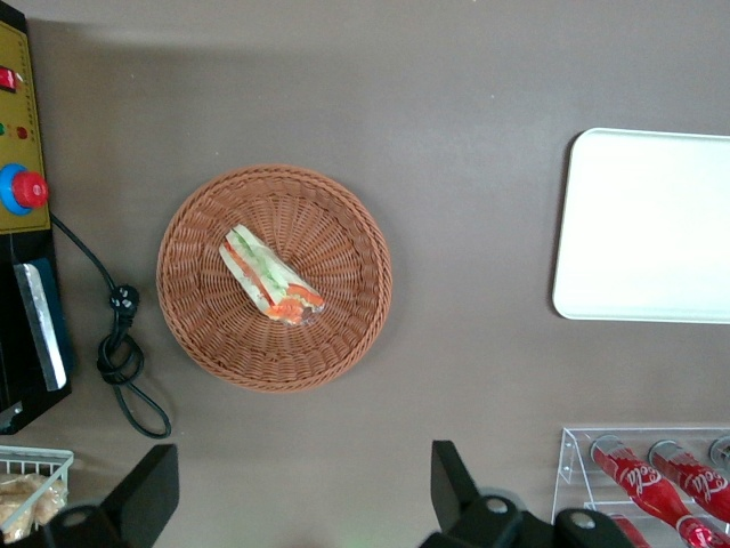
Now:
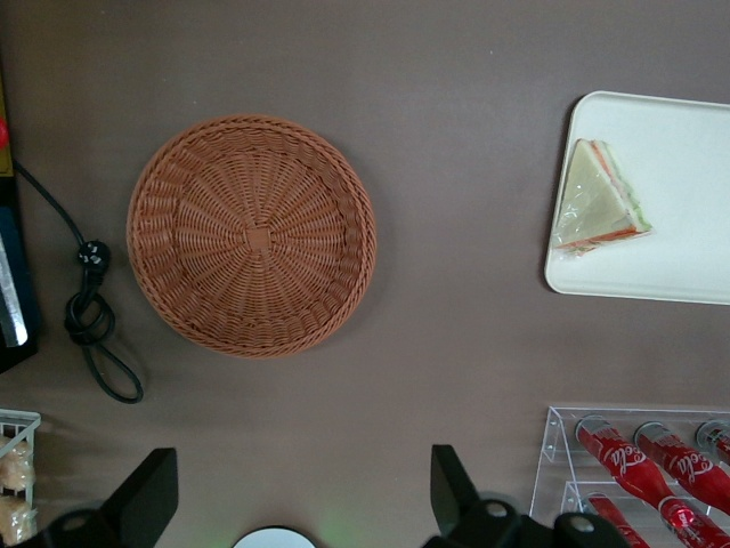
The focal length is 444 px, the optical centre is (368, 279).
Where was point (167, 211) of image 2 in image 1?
[193, 255]
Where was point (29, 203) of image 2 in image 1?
[64, 253]
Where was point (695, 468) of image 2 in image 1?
[710, 486]
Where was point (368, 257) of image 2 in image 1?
[385, 292]
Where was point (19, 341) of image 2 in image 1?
[59, 385]
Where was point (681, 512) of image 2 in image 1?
[699, 531]
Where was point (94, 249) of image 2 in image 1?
[124, 293]
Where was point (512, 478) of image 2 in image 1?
[531, 500]
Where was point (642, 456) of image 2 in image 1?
[657, 475]
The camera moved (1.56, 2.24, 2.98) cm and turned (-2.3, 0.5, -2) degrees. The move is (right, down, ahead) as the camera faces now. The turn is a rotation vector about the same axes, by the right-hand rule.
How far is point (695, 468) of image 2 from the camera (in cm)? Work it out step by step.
In image 1: (710, 486)
Lens distortion: small
Corrected for the turn = (710, 486) rotated by (2.3, -0.5, 2) degrees = (691, 475)
Disparity in y = 475 - 468 = 7 px, too small to triangulate
Depth ≈ 57.6 cm
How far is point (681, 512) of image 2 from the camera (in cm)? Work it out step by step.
In image 1: (699, 531)
Lens distortion: small
Corrected for the turn = (699, 531) rotated by (2.3, -0.5, 2) degrees = (677, 517)
Disparity in y = 517 - 512 = 5 px, too small to triangulate
Depth ≈ 51.2 cm
